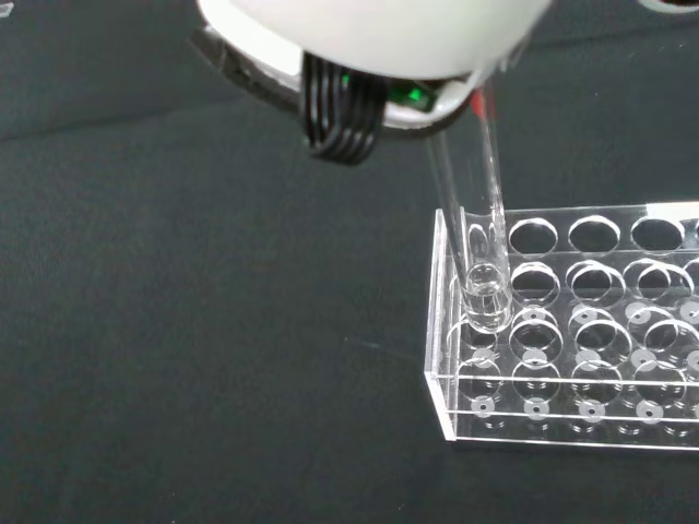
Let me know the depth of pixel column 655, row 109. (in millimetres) 390 millimetres
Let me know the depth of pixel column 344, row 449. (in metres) 0.326 metres
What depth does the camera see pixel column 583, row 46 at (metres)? 0.430 metres
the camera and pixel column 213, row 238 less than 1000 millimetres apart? yes
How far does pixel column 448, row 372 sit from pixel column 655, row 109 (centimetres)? 22.1 centimetres
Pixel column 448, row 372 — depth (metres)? 0.278 metres
